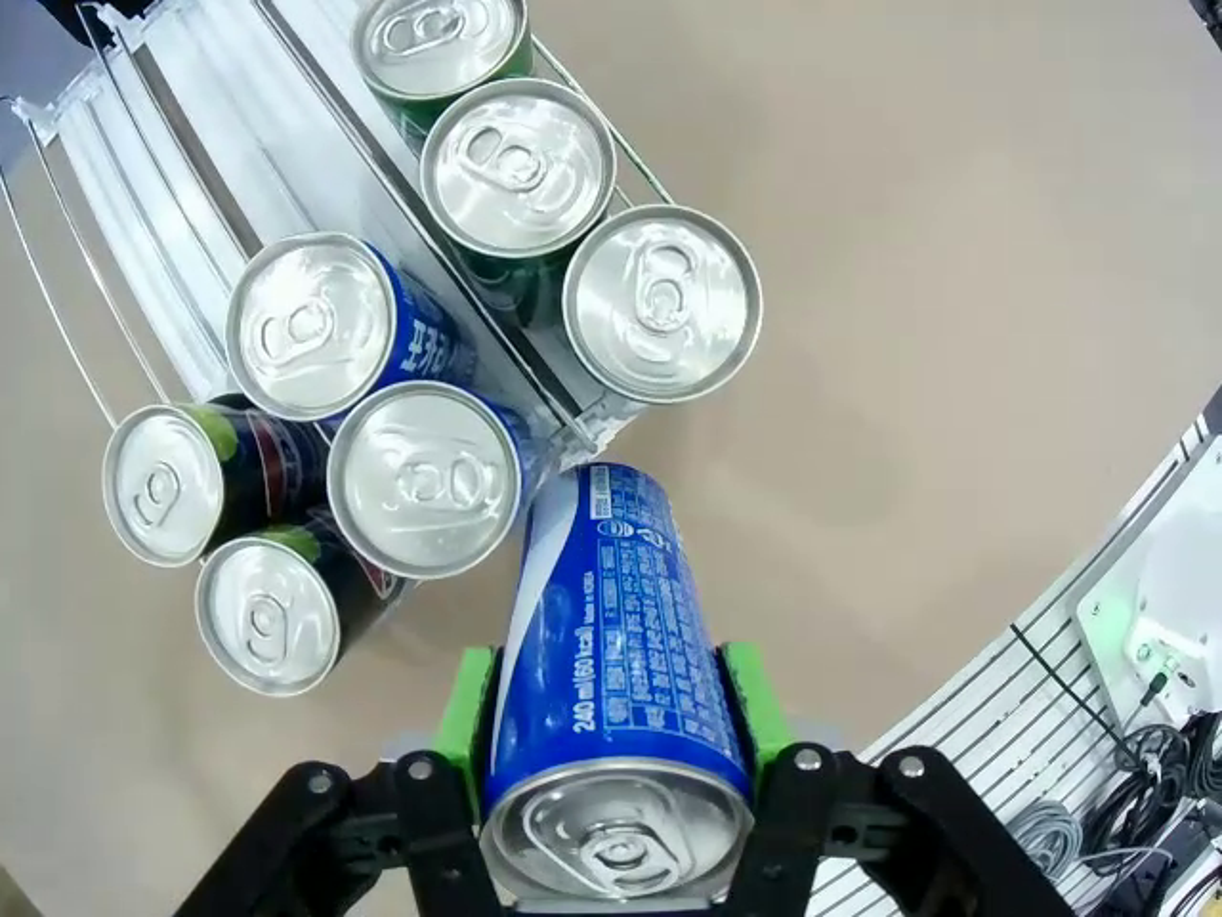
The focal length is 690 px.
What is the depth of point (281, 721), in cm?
32.5
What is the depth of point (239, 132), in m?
0.289
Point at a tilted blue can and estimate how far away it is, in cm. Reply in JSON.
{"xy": [606, 631], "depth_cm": 12.7}
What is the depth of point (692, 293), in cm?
17.4
